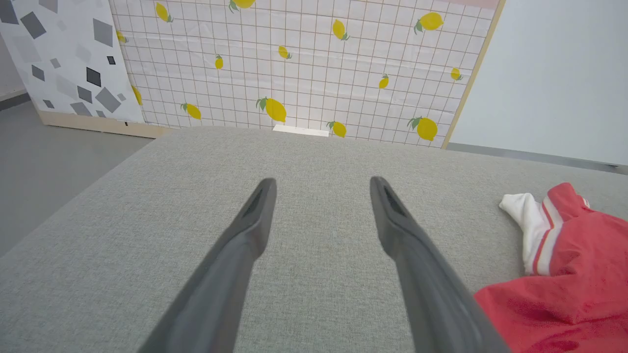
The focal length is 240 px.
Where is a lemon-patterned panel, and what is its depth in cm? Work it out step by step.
Position in the image: (294, 63)
Endpoints: (128, 74), (475, 74)
Apparent size = 475 - 128 = 347 px
Physical size ≈ 124.9 cm
Distance from the camera = focal length * physical size / apparent size = 240 * 124.9 / 347 = 86.4 cm
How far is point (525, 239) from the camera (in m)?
0.24
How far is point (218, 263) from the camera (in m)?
0.07
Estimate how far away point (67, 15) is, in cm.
77.3
